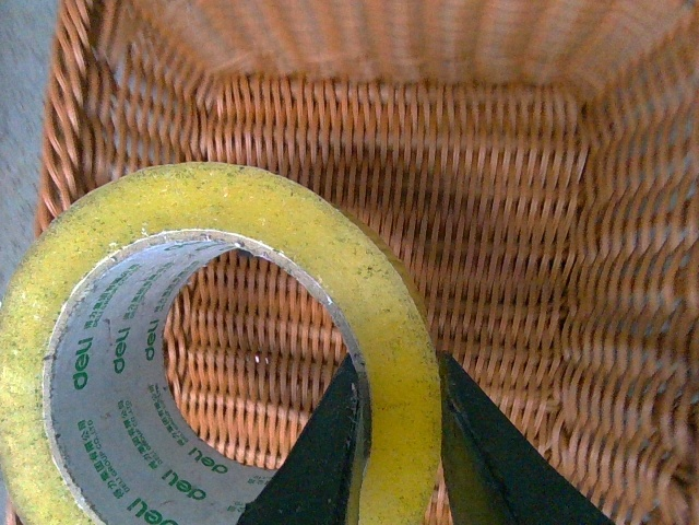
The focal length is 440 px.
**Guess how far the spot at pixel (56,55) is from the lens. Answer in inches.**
about 6.1 inches

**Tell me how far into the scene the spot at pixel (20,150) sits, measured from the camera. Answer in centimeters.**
about 24.1 centimeters

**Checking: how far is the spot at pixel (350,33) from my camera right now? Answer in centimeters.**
about 18.1 centimeters

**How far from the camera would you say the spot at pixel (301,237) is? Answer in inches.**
about 3.4 inches

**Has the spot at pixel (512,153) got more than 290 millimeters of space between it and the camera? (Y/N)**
N

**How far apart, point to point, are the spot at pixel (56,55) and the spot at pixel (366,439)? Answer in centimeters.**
about 17.1 centimeters

